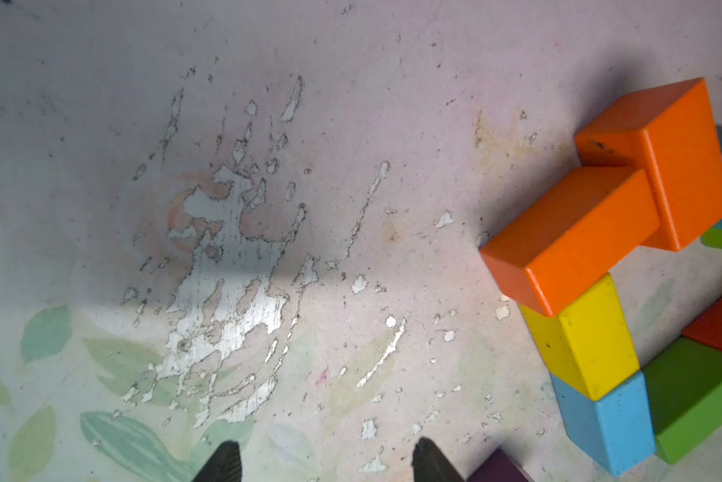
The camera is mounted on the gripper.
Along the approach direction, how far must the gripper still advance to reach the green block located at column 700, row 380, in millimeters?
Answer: Estimated 68 millimeters.
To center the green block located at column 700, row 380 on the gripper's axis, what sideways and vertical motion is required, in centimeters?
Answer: The gripper should go 21.1 centimeters right and 5.2 centimeters down.
